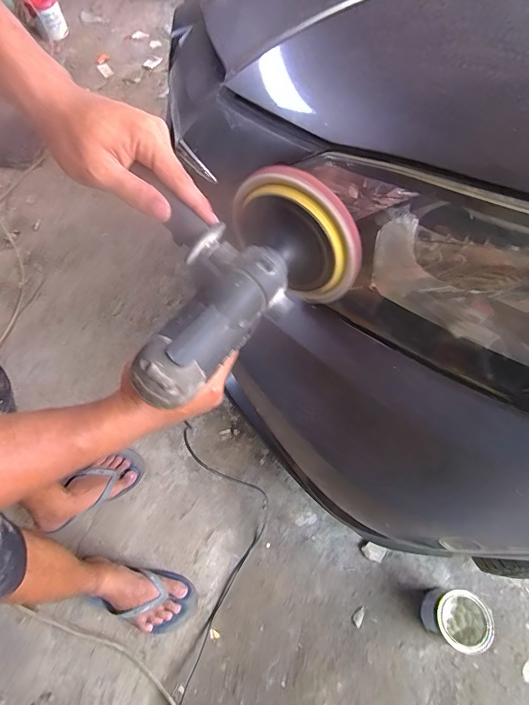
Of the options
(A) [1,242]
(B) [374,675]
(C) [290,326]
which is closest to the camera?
(C) [290,326]

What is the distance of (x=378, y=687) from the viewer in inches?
33.41

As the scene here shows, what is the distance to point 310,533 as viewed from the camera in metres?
0.99

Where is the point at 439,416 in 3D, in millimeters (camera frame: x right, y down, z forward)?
(168, 62, 377)

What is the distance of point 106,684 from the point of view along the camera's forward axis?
34.09 inches

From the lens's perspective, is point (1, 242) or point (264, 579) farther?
point (1, 242)

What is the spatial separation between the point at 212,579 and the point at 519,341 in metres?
0.86

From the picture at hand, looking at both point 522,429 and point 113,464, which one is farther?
point 113,464

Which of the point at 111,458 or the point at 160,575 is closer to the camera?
the point at 160,575

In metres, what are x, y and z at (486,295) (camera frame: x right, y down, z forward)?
(0.235, -0.060, 0.415)

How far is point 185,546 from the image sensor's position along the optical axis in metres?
0.99

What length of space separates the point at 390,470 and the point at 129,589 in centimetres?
71.9

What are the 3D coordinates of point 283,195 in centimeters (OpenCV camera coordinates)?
(1.7, -14.1, 35.3)

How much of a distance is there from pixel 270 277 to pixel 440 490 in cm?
28.0

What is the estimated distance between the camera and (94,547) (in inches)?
37.95

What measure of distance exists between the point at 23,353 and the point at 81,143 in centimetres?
117.0

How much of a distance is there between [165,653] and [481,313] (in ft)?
3.16

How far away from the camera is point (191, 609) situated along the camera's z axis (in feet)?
3.01

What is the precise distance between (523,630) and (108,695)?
926mm

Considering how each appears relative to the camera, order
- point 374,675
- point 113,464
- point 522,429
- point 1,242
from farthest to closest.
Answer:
point 1,242, point 113,464, point 374,675, point 522,429

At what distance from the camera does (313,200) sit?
0.34m

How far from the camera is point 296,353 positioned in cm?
47.6

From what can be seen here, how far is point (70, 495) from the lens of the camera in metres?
0.95
